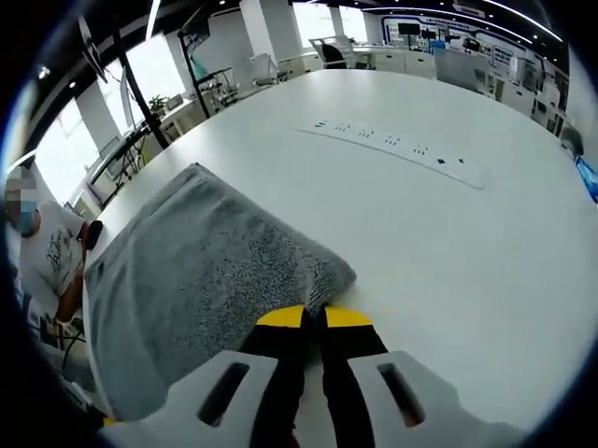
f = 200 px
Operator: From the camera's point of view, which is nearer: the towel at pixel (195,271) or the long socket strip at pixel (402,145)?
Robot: the towel
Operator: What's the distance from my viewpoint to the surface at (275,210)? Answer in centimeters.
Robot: roughly 20.1 centimetres
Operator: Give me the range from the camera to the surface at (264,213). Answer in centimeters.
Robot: roughly 18.8 centimetres
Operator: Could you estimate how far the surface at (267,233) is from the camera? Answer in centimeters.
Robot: roughly 17.3 centimetres
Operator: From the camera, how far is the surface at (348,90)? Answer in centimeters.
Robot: roughly 44.5 centimetres
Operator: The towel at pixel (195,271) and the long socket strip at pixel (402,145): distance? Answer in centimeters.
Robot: roughly 28.9 centimetres
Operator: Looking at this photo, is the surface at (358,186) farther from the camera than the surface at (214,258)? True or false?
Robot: true
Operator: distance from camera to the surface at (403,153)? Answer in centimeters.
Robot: roughly 22.2 centimetres
